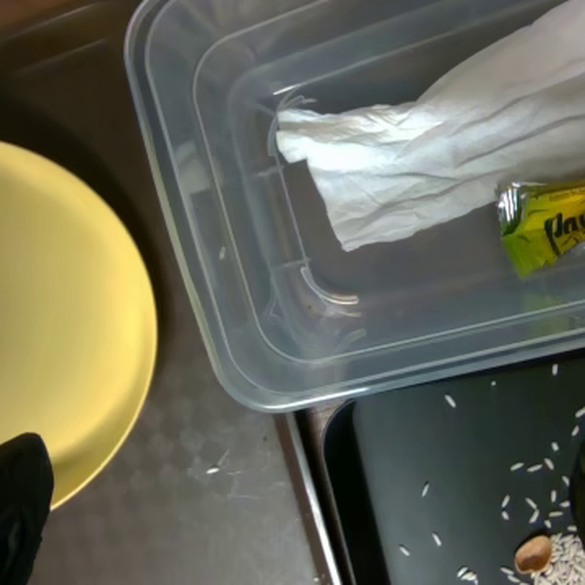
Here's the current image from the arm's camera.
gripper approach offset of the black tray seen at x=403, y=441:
5.3 inches
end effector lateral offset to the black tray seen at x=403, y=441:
Right 1.9 inches
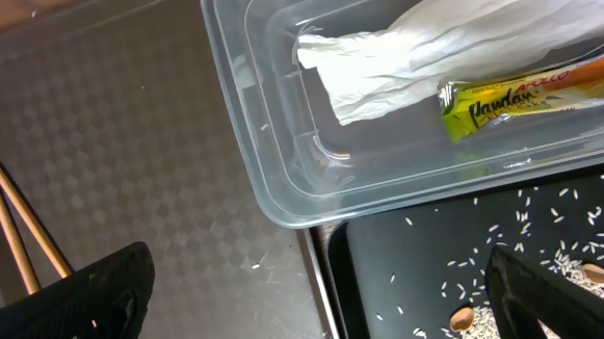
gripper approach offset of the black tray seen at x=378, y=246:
5.3 inches
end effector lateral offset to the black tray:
Right 1.9 inches
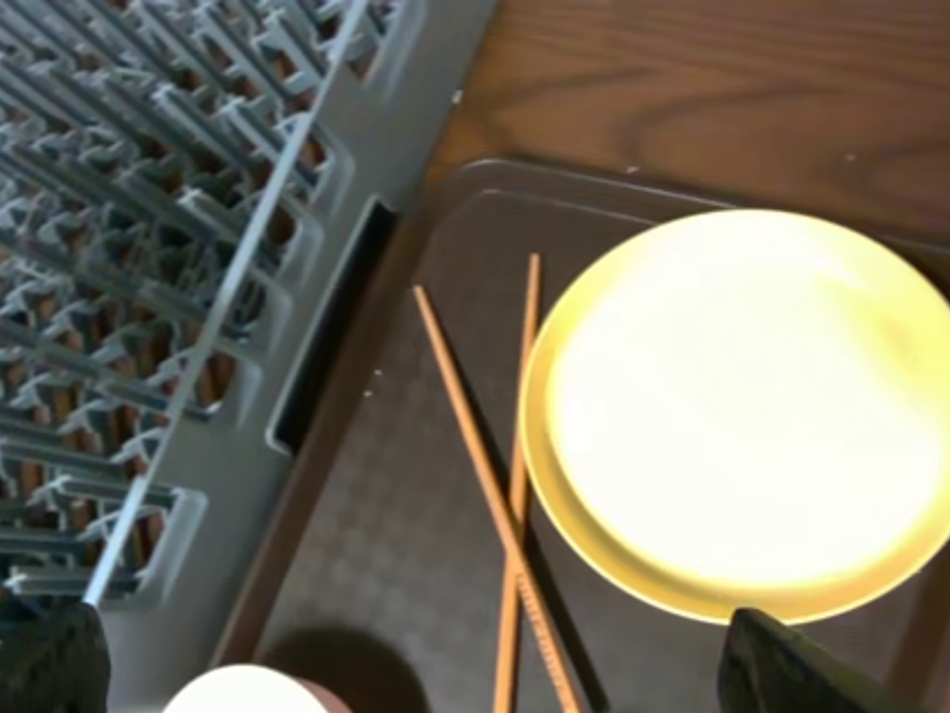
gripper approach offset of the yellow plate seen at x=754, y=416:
8.9 inches
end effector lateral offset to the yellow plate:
Right 6.2 inches
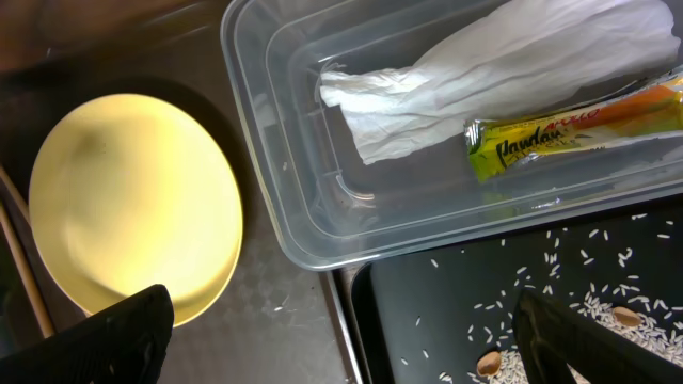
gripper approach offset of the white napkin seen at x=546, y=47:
6.2 inches
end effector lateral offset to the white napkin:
Right 5.0 inches
